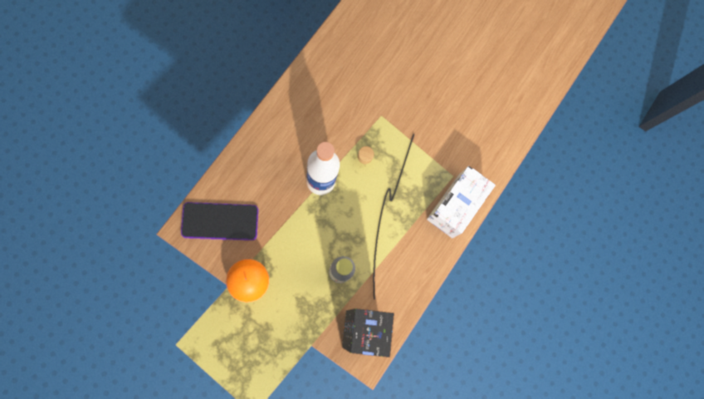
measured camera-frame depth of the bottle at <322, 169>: 1.09 m
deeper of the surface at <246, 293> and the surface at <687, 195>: the surface at <687, 195>
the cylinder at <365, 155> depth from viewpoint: 1.25 m
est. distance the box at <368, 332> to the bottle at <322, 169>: 0.30 m
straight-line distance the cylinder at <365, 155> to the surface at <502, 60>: 0.39 m
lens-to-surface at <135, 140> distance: 1.99 m
